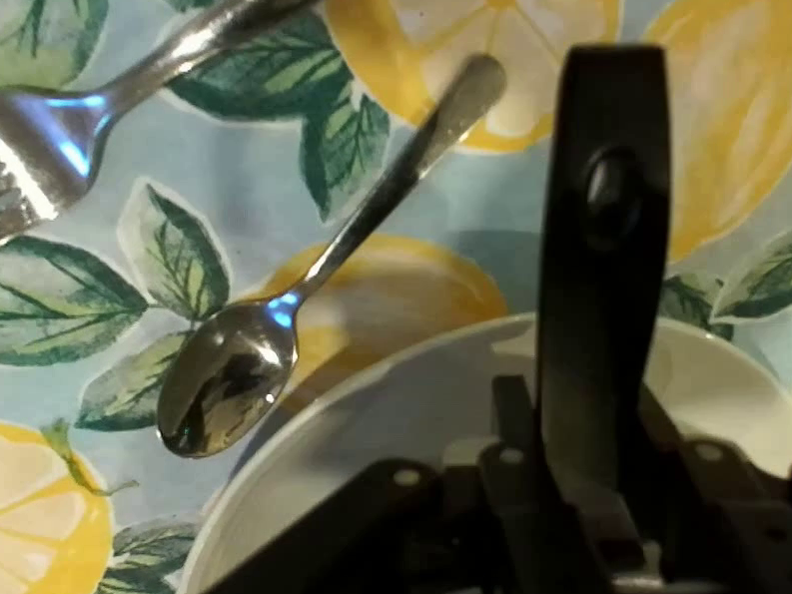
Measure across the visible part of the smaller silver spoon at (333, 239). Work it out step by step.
Physical span ~ 13.4 cm
Endpoints: (170, 450), (477, 55)
Span in pixels = sqrt((477 - 170)**2 + (450 - 55)**2) = 500 px
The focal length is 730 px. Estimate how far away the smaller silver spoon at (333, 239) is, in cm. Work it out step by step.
Distance = focal length * physical span / span in pixels = 730 * 13.4 / 500 = 19.6 cm
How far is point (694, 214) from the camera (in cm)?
21.8
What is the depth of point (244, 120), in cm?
17.9
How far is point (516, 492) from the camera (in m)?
0.115
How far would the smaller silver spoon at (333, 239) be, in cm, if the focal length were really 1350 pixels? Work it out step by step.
Distance = focal length * physical span / span in pixels = 1350 * 13.4 / 500 = 36.2 cm
